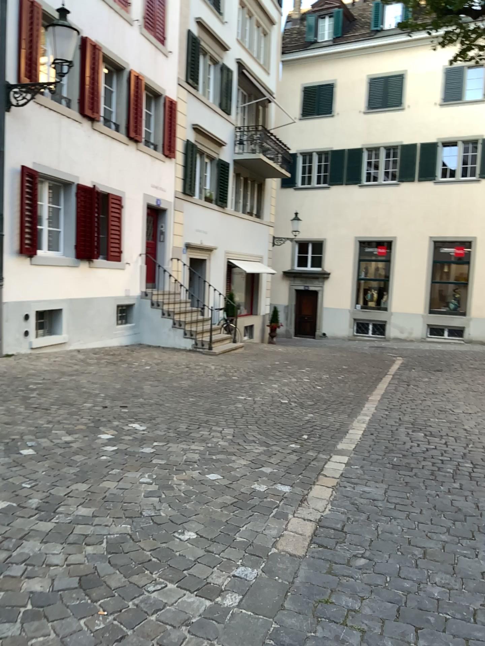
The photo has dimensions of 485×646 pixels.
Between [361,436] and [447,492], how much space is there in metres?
1.28

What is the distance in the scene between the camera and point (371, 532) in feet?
9.34

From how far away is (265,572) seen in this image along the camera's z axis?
7.81ft

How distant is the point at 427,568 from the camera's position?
8.17ft

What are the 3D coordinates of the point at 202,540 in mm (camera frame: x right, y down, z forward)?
(-190, 1083, 2611)

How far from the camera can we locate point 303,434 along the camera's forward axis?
4.67 m

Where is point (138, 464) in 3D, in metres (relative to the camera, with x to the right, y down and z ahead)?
(-0.69, 0.99, 3.62)

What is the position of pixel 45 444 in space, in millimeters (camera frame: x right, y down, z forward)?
(-1406, 921, 3879)

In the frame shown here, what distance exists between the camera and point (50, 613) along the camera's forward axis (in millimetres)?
1992

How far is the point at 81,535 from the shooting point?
2566mm

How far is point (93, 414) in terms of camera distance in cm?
485

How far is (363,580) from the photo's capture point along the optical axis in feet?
7.79

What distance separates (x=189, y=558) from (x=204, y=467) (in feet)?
4.02

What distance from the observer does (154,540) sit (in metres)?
2.56

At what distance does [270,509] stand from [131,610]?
1141 millimetres
